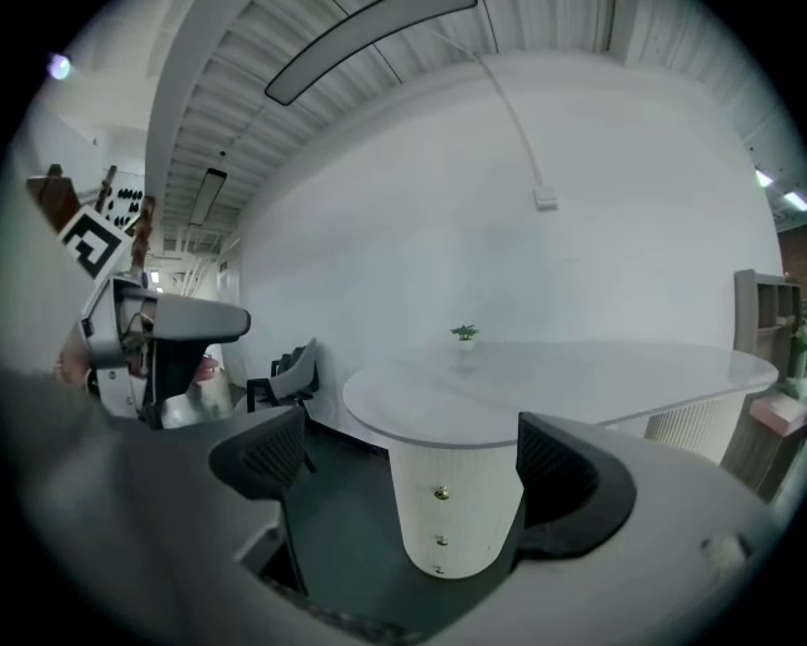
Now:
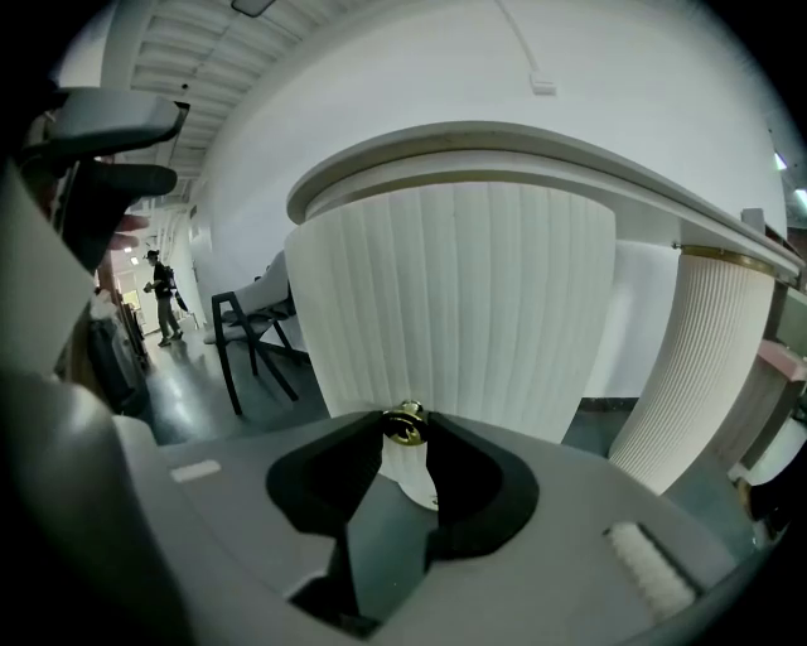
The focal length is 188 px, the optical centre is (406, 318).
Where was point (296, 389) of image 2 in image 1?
[315, 461]
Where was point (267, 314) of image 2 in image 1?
[295, 395]
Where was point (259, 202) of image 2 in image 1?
[288, 283]
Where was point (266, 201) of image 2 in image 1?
[296, 284]
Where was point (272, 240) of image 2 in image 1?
[300, 321]
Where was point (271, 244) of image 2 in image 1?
[299, 324]
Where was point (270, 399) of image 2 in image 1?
hidden
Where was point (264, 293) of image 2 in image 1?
[294, 379]
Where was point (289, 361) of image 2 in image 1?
[308, 431]
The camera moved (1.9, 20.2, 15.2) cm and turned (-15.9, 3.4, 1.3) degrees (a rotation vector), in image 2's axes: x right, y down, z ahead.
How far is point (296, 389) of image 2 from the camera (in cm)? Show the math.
Match in image 1: (315, 461)
Lens distortion: too large to triangulate
Depth ≈ 96.8 cm
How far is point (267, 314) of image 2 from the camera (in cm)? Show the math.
Match in image 1: (295, 395)
Lens distortion: too large to triangulate
Depth ≈ 84.8 cm
